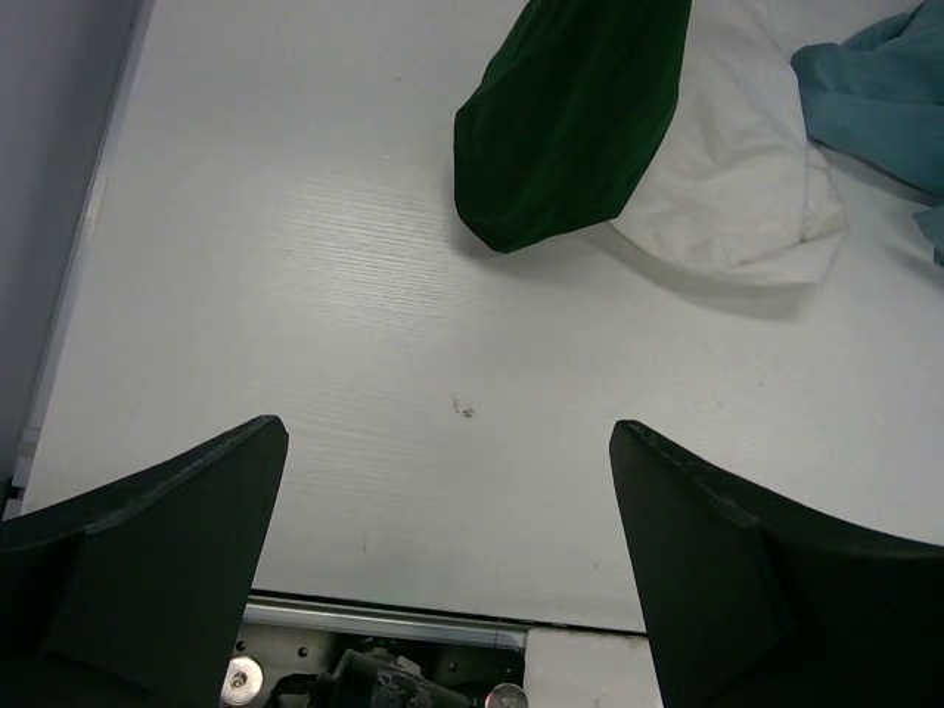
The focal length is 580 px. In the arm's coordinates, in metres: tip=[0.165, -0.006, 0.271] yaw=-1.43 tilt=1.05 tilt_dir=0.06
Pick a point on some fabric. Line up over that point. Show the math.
Fabric: pixel (562, 126)
Where the gripper would land: (411, 446)
Offset right in the picture ≈ 0.082 m
Offset up in the picture ≈ 0.183 m
Picture right, in the arm's axes = (cos(yaw), sin(yaw)) = (cos(-1.43), sin(-1.43)) = (0.140, -0.990)
Picture up, in the arm's axes = (-sin(yaw), cos(yaw)) = (0.990, 0.140)
Move = offset right × picture right + offset up × picture up = 0.082 × (0.140, -0.990) + 0.183 × (0.990, 0.140) = (0.193, -0.056) m
Target = tip + move = (0.165, -0.006) + (0.193, -0.056) = (0.358, -0.062) m
Length of the move = √(0.193² + (-0.056)²) = 0.201 m
Lined up already (within 0.02 m)? 0.201 ≥ 0.02, so no
